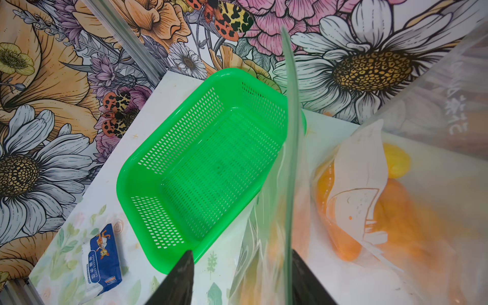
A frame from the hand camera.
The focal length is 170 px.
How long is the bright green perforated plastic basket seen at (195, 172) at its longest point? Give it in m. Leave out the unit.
0.363
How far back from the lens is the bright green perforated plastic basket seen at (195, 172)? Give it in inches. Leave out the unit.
16.8
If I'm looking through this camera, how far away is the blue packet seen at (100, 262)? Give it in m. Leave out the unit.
0.383
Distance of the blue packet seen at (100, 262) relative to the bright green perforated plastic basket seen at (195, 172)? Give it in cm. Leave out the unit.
27.8
